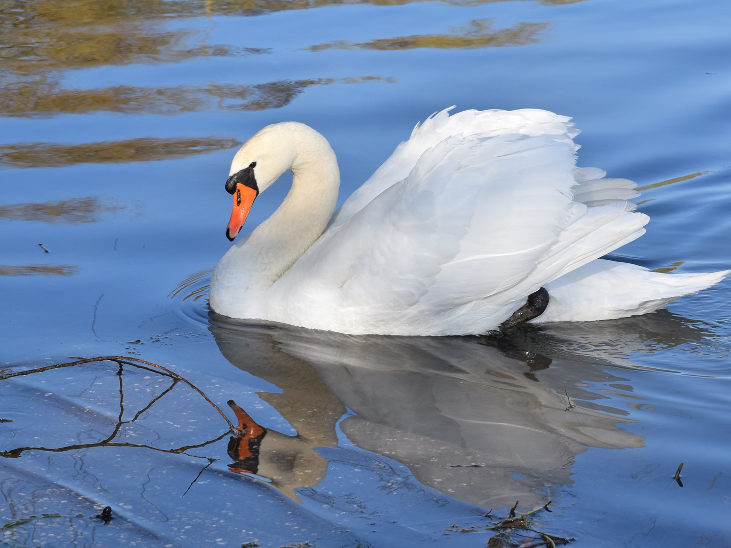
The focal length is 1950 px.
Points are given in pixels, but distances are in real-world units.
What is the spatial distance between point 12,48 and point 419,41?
483cm

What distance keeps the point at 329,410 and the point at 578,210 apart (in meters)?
2.07

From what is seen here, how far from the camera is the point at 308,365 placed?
405 inches

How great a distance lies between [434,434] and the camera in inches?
339

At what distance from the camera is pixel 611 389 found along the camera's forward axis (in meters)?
9.53

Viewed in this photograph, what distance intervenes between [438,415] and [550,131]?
300 cm

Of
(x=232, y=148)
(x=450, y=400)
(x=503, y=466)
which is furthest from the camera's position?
(x=232, y=148)

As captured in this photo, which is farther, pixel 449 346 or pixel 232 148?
pixel 232 148

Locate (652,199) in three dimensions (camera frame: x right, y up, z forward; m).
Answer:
(2.14, 0.55, 14.55)

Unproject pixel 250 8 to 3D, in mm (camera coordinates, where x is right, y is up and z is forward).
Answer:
(-1500, 3444, 25308)

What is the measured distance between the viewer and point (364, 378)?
9.95 metres

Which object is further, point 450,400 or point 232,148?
point 232,148

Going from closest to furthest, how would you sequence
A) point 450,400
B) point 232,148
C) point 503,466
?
point 503,466
point 450,400
point 232,148

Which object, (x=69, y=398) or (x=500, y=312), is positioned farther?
(x=500, y=312)

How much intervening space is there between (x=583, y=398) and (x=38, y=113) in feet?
34.7

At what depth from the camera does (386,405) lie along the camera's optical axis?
30.4 ft

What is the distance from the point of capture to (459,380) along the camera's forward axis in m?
9.88

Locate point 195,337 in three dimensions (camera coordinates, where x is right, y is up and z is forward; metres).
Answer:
(-0.96, -0.36, 10.97)

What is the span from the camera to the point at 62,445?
26.8 ft

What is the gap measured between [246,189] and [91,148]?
5.97 m

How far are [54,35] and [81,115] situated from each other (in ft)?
17.7

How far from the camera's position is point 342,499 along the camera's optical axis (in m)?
7.43

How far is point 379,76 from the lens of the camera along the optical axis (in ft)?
64.9
